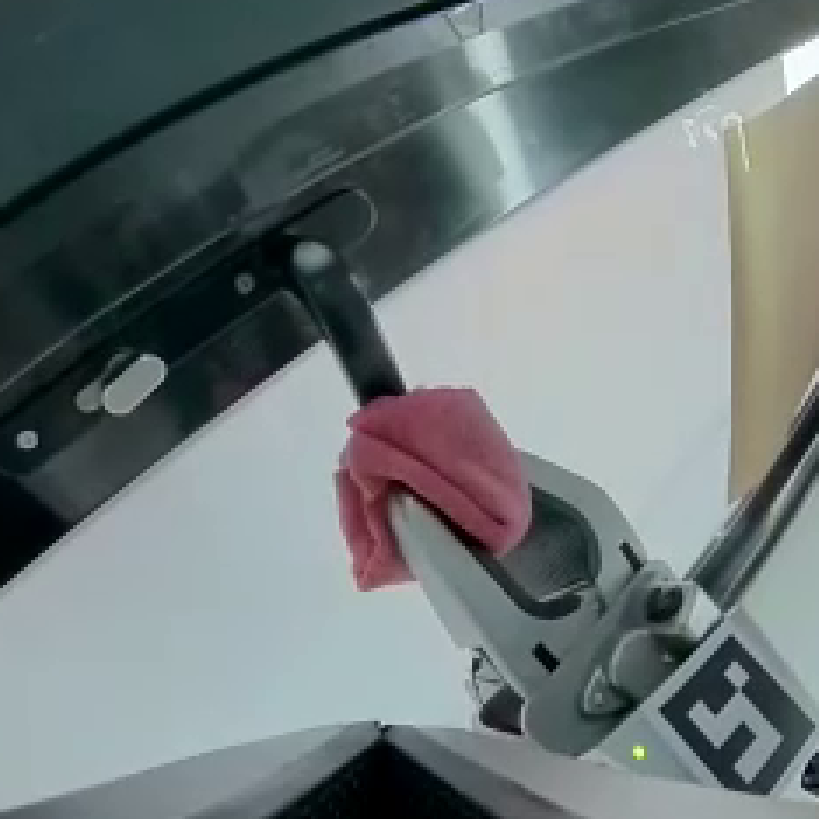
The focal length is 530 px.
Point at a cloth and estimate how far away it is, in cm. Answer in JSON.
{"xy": [432, 484], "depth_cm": 20.9}
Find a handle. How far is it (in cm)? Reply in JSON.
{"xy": [337, 327], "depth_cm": 20.8}
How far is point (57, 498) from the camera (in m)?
0.206
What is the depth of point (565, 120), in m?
0.278
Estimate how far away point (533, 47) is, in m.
0.231
